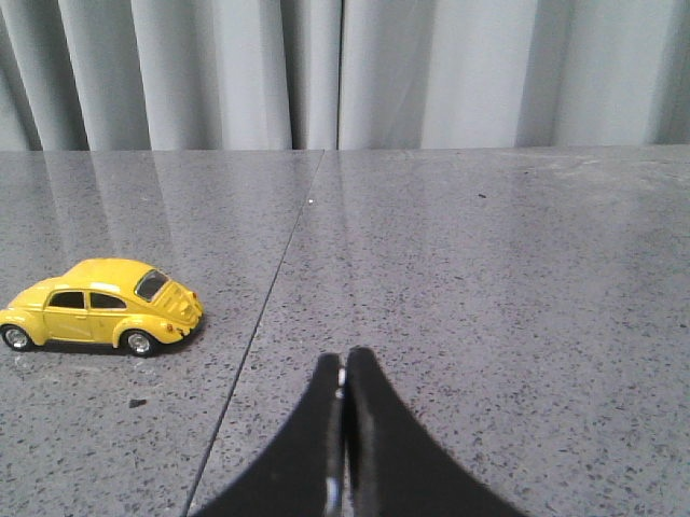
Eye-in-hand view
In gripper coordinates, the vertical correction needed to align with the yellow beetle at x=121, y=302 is 0.053 m down.
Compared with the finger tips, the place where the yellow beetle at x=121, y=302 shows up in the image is higher.
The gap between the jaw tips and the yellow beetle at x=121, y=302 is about 0.197 m.
